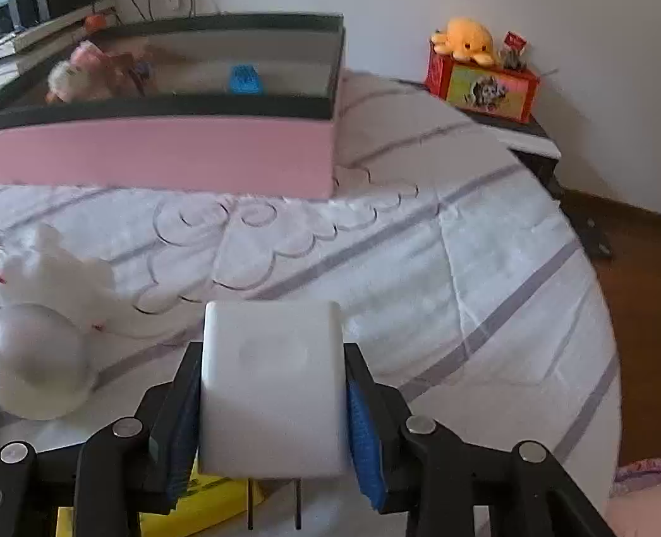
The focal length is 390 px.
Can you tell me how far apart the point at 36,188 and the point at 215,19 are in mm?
251

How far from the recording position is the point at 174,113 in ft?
0.56

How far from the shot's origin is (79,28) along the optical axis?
844mm

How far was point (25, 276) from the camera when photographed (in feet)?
0.34

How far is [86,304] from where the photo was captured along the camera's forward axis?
4.70 inches

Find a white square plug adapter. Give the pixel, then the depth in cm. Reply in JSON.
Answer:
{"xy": [271, 380], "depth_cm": 9.6}

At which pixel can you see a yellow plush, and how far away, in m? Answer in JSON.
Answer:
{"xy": [464, 40], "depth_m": 0.915}

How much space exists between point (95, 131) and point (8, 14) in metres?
1.55

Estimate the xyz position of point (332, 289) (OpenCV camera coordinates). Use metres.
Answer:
(0.001, 0.009, 0.162)

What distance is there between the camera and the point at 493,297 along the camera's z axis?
0.536ft

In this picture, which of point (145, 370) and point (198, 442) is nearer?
point (198, 442)

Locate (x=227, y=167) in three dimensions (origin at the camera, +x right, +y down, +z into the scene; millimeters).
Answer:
(-53, -53, 194)

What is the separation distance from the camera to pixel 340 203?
0.20m

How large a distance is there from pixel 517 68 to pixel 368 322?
122.6cm

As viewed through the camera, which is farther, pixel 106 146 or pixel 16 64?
pixel 16 64

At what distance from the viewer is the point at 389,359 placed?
0.461 feet

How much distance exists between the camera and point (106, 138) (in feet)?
0.60

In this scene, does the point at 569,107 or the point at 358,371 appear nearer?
the point at 358,371

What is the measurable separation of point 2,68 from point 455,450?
1.18 meters
